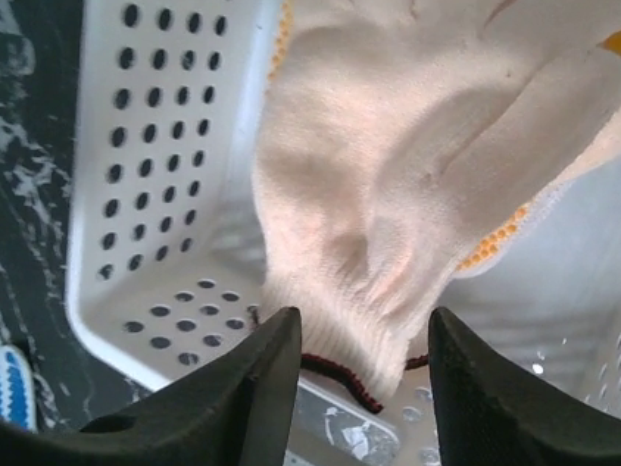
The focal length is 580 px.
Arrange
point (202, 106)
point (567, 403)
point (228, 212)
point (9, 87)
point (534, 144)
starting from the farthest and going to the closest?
point (9, 87) > point (228, 212) > point (202, 106) > point (534, 144) > point (567, 403)

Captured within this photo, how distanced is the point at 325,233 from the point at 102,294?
102 mm

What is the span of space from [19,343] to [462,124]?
1.190ft

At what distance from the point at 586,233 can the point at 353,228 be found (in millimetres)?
90

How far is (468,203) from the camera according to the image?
0.172 metres

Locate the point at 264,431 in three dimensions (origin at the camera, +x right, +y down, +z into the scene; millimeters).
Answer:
(-7, 33, 95)

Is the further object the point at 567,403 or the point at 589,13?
the point at 589,13

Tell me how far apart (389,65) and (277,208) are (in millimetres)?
66

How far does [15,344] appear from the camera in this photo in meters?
0.426

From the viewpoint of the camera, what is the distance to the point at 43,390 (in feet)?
1.393

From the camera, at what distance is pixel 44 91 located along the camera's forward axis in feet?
1.132

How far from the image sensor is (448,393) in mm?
108

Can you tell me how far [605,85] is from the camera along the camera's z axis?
0.498ft

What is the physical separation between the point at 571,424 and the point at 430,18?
0.159 metres

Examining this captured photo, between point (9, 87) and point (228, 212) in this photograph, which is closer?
point (228, 212)

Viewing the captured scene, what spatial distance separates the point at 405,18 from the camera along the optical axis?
0.199m

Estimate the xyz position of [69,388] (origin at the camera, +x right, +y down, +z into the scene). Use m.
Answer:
(-0.162, 0.106, 0.408)

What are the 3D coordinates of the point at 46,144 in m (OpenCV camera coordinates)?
(-0.153, -0.051, 0.356)

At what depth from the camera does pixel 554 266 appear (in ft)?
0.726

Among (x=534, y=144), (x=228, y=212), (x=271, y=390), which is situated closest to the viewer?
(x=271, y=390)

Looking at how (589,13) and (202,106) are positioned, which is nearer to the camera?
(589,13)

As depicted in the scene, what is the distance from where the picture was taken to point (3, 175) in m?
0.383
